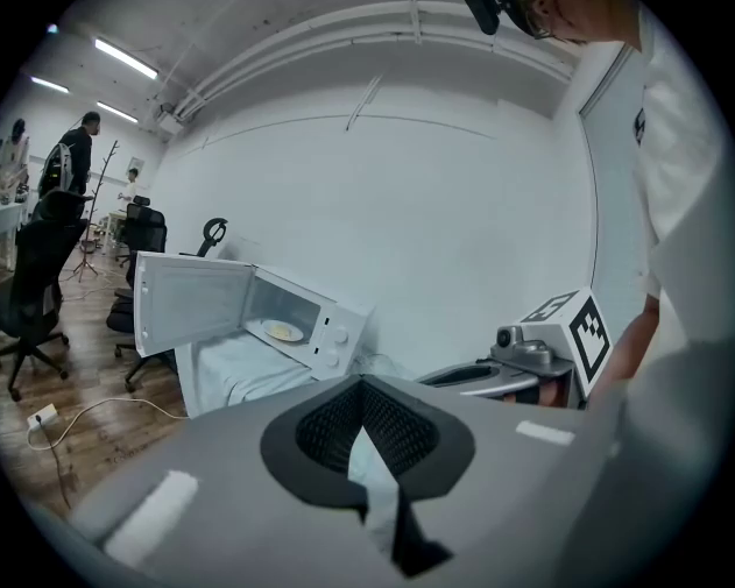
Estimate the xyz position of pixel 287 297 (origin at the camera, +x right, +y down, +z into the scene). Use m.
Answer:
(-0.393, 0.017, 0.814)

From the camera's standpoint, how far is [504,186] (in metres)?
0.727

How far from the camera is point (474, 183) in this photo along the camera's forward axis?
76.9 cm

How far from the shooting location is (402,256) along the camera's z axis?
0.858 meters

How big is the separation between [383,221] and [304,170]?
719 millimetres

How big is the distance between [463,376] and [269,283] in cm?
71.5

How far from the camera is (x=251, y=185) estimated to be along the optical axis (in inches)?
45.54

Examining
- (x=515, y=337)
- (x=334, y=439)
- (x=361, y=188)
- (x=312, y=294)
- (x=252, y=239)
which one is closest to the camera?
(x=334, y=439)

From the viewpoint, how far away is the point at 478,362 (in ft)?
0.522

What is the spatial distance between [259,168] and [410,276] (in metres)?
1.513

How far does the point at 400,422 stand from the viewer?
7.2cm

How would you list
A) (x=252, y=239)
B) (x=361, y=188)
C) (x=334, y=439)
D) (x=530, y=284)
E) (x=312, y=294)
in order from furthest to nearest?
(x=252, y=239), (x=361, y=188), (x=530, y=284), (x=312, y=294), (x=334, y=439)

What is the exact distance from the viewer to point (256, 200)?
44.47 inches

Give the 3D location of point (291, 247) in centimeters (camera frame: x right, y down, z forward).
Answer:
(-47.2, -29.1, 102.6)

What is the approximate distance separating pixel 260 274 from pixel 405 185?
2.754 ft

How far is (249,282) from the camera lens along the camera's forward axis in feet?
1.780

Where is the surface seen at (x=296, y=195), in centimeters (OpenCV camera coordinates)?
(-47.5, -66.3, 103.6)

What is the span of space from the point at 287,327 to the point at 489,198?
45.26 inches

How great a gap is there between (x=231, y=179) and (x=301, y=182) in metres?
0.923

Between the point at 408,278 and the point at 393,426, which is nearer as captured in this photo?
the point at 393,426

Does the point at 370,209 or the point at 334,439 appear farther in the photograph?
the point at 370,209

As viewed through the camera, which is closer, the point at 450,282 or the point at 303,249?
the point at 450,282

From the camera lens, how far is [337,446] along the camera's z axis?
0.246 ft
